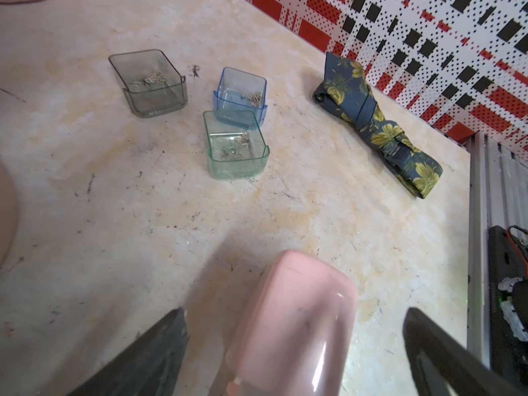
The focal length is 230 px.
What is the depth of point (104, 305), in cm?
15.3
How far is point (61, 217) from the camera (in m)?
0.169
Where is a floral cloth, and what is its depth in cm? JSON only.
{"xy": [344, 95], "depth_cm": 29.7}
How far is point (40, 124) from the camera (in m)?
0.194
